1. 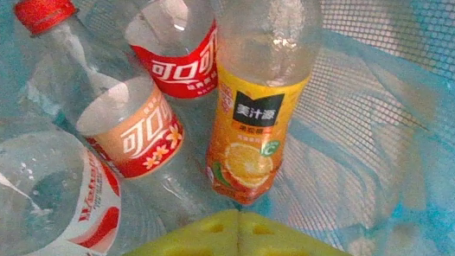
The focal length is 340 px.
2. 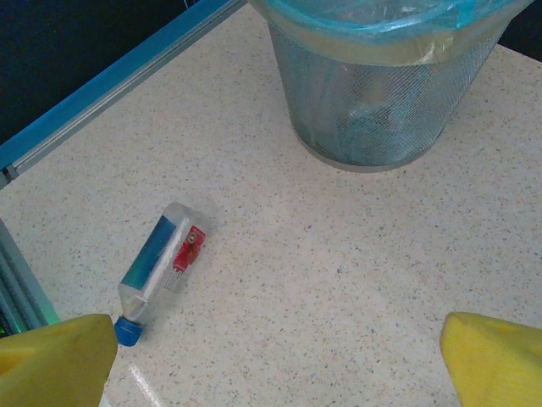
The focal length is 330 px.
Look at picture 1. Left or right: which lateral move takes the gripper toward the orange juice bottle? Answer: right
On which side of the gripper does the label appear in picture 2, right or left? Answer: left
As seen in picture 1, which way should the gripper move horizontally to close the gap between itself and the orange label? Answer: right
